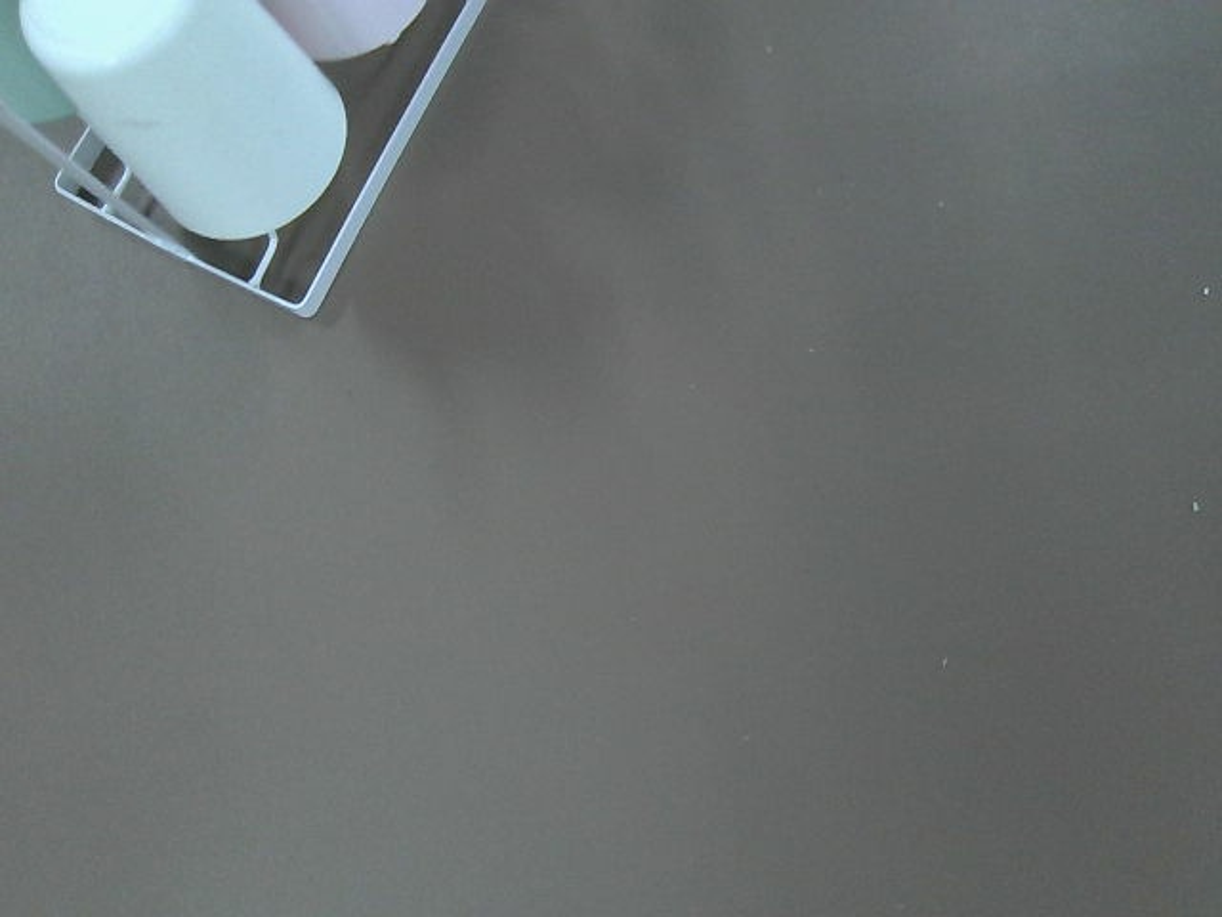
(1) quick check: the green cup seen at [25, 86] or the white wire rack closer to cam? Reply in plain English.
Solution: The green cup is closer.
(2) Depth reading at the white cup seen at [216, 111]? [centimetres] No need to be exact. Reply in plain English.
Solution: Roughly 27 centimetres from the viewpoint.
